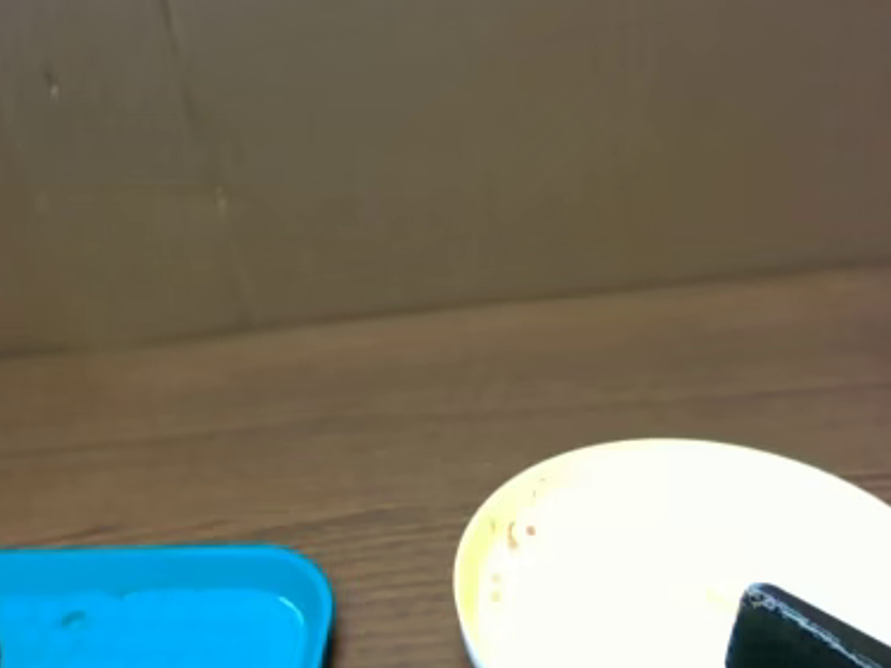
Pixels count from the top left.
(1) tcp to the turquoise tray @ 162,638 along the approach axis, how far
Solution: 0.188 m
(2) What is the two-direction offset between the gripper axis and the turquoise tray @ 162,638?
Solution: 0.090 m left and 0.196 m down
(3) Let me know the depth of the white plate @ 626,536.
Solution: 0.344 m
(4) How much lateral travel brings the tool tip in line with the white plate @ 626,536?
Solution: 0.119 m right
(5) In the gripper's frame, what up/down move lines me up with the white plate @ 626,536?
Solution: 0.151 m down
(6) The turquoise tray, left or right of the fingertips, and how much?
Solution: 0.090 m left
